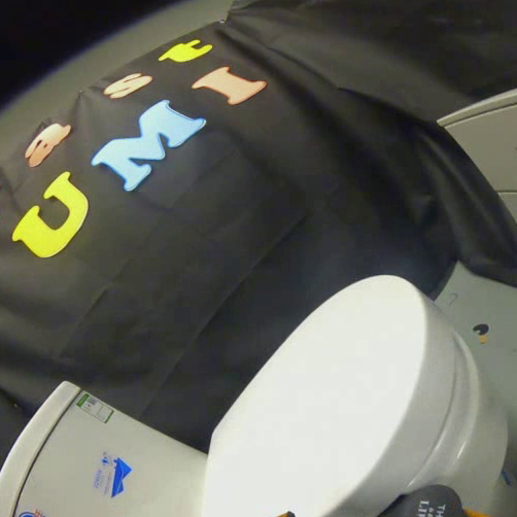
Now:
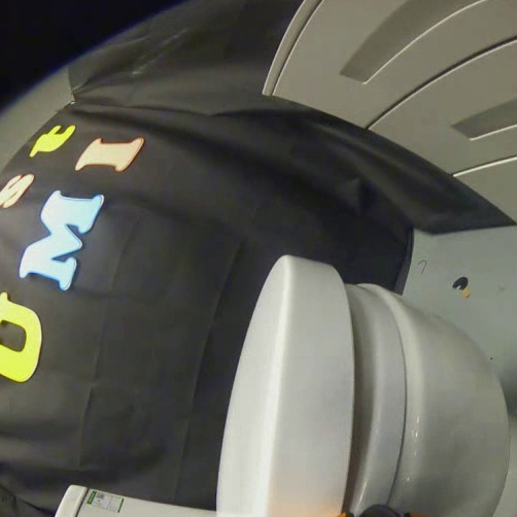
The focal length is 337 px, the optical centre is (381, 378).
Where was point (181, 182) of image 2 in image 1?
[284, 137]
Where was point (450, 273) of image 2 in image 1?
[475, 316]
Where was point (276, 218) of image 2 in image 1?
[346, 204]
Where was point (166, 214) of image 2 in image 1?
[255, 160]
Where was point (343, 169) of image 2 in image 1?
[431, 185]
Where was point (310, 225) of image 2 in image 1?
[371, 222]
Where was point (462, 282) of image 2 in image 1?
[483, 329]
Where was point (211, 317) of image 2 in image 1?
[249, 270]
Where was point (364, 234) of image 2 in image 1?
[412, 248]
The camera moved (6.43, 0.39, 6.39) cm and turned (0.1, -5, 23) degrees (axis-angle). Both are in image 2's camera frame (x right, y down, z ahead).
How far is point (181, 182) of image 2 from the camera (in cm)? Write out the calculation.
Match in image 1: (284, 137)
Lens distortion: too large to triangulate
Depth by eye ≈ 72.0 cm
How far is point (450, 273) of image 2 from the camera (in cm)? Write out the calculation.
Match in image 1: (475, 316)
Lens distortion: too large to triangulate
Depth by eye ≈ 77.3 cm
